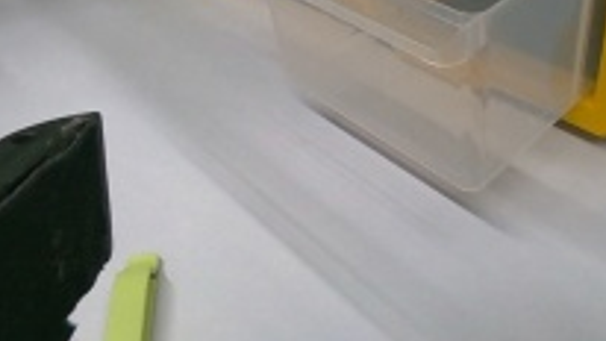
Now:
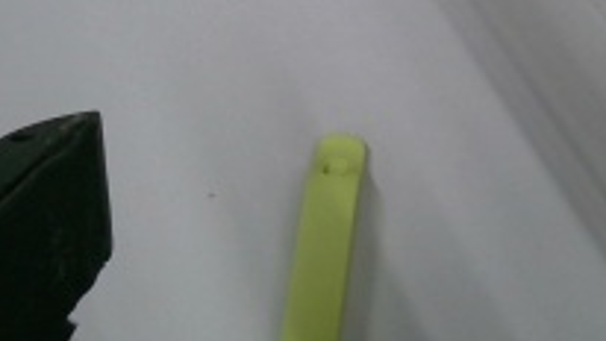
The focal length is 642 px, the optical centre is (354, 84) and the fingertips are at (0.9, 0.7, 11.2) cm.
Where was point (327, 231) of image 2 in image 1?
[130, 308]
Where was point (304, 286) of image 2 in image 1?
[115, 340]
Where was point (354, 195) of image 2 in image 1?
[149, 281]
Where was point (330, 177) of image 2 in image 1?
[134, 277]
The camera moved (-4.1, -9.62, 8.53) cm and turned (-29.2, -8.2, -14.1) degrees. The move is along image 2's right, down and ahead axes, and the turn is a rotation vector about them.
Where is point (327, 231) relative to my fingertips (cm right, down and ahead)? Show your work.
Same point in image 1: (130, 308)
Lens distortion: small
With the camera's turn undone = (130, 308) rotated by (29.2, 8.2, 14.1) degrees = (229, -75)
Parallax in y = -75 − 231 = -306 px
Pixels from centre = -75 − 84 = -159 px
Depth = (focal length × move down − pixels from centre × move ahead) ÷ parallax = (642 × (-9.62) − (-159) × 8.53) ÷ (-306) = (-6176.04 − (-1356.27)) ÷ (-306) = -4819.77 ÷ (-306) = 15.8 cm
Right of the camera = (x − centre x) × depth ÷ focal length = (327 − 354) × 15.8 ÷ 642 = -0.7 cm
Down from the camera = (y − centre y) × depth ÷ focal length = (231 − 84) × 15.8 ÷ 642 = 3.6 cm
Offset = (right, down, depth) − fingertips = (-0.7, 3.6, 15.8) − (0.9, 0.7, 11.2) = (-1.6, 2.9, 4.6) cm
Between the fingers? no
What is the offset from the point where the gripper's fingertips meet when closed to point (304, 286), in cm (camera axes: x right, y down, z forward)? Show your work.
Same point in image 1: (115, 340)
Lens distortion: small
With the camera's turn undone = (115, 340) rotated by (29.2, 8.2, 14.1) degrees = (213, -50)
Parallax in y = -50 − 286 = -336 px
Pixels from centre = -50 − 84 = -134 px
Depth = (focal length × move down − pixels from centre × move ahead) ÷ parallax = (642 × (-9.62) − (-134) × 8.53) ÷ (-336) = (-6176.04 − (-1143.02)) ÷ (-336) = -5033.02 ÷ (-336) = 15.0 cm
Right of the camera = (x − centre x) × depth ÷ focal length = (304 − 354) × 15.0 ÷ 642 = -1.2 cm
Down from the camera = (y − centre y) × depth ÷ focal length = (286 − 84) × 15.0 ÷ 642 = 4.7 cm
Offset = (right, down, depth) − fingertips = (-1.2, 4.7, 15.0) − (0.9, 0.7, 11.2) = (-2.1, 4.0, 3.8) cm
Between the fingers? no
